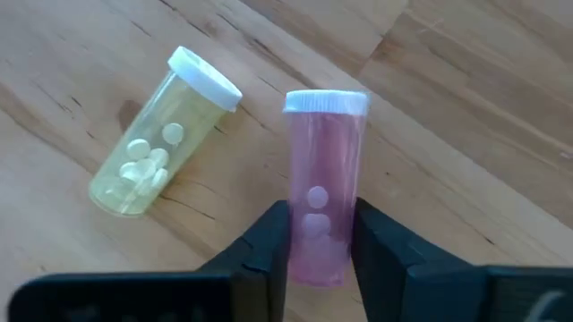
Can I get the width of the pink medicine bottle? Answer in cm. Return JSON. Answer: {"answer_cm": 2.2}
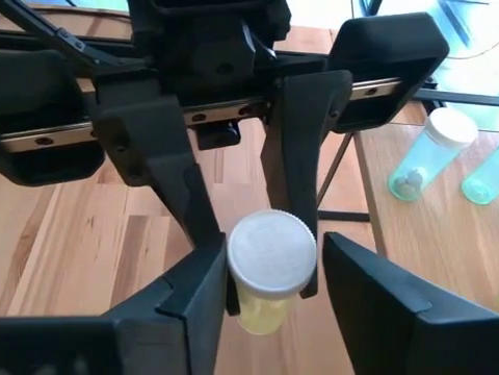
Can I get the width of the white cap? Answer in cm. Return JSON. Answer: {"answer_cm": 2.6}
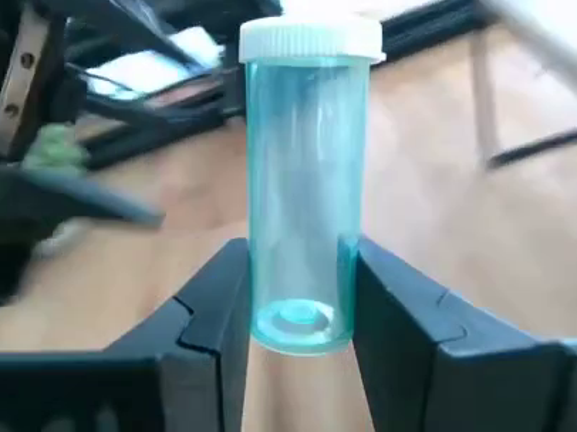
Can I get the width of the pale green bottle? Answer in cm. Return JSON. Answer: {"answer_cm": 2.3}
